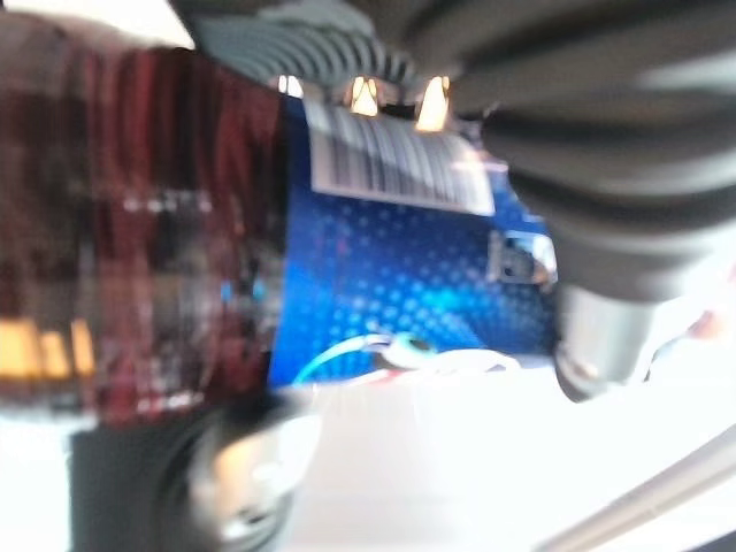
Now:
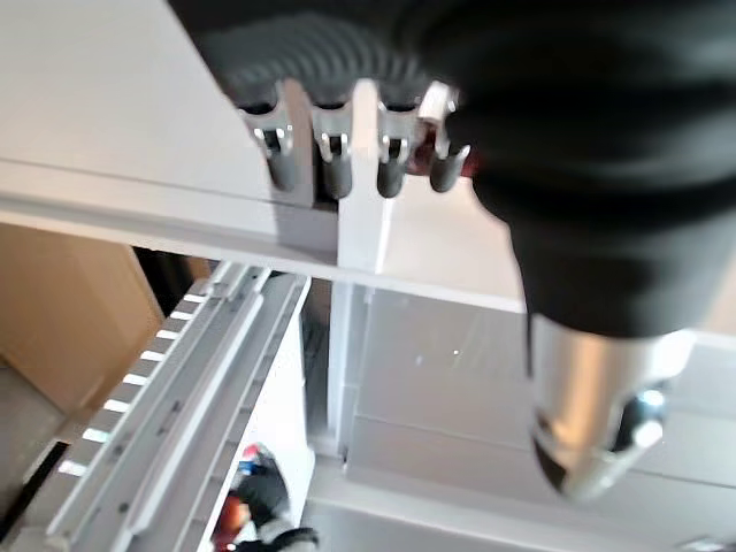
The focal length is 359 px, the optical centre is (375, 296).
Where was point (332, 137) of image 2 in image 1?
moved
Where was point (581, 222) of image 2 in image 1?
on the gripper
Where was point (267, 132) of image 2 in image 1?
moved
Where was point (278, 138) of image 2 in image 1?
moved
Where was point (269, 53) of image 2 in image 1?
moved
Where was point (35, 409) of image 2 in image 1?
out of view
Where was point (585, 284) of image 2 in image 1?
on the gripper
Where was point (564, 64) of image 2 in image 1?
on the gripper
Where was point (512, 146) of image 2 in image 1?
on the gripper
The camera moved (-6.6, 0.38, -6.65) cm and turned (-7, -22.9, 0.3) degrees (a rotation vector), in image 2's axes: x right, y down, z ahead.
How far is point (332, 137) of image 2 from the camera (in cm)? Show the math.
In image 1: it moved, so can't triangulate
Estimated depth ≈ 14.2 cm
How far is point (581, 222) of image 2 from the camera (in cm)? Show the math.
In image 1: it moves with the camera, so can't triangulate
Estimated depth ≈ 5.4 cm
